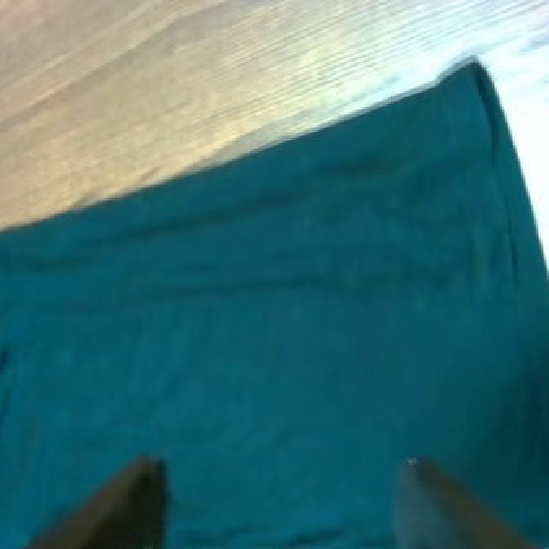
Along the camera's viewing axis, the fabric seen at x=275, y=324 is 38.5 cm out.
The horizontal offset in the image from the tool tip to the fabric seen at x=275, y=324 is 0.5 cm left.
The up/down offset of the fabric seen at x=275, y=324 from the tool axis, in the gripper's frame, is 11.1 cm down.
